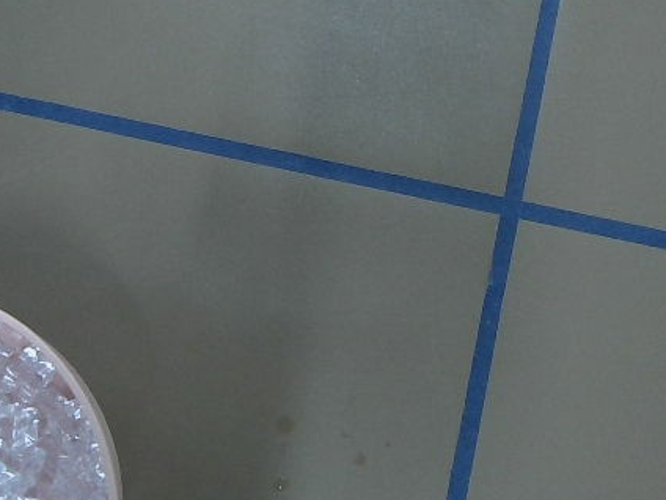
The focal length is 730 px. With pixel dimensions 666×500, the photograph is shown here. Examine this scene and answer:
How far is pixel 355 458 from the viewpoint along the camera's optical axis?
0.388 meters

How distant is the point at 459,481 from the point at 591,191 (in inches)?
6.86

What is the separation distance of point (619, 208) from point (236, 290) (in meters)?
0.216

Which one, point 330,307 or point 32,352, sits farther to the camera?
point 330,307

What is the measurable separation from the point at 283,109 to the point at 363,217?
0.254ft

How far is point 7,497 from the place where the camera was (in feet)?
1.119

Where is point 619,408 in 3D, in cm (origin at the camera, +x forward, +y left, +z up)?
(39.8, -15.2, -8.4)

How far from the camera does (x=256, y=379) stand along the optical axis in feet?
1.285

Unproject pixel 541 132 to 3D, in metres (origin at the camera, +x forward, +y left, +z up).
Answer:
(0.417, -0.116, 0.066)

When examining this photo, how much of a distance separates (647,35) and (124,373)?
351 mm

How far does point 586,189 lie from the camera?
0.413 meters

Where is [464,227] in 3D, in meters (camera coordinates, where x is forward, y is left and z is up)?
(0.408, -0.072, 0.013)

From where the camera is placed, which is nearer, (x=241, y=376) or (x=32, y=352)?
(x=32, y=352)

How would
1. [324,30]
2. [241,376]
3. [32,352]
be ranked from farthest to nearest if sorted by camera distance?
[324,30]
[241,376]
[32,352]

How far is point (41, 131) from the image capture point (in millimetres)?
405

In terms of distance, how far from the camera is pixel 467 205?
409 millimetres

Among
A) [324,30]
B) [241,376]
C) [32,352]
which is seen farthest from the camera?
[324,30]

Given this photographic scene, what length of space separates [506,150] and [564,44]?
7.2 centimetres

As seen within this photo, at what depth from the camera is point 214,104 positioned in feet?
1.350

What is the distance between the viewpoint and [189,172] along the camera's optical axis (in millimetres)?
406

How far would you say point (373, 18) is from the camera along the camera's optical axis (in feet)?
1.385

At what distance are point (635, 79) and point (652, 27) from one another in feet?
0.109

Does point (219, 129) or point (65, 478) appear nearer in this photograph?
point (65, 478)
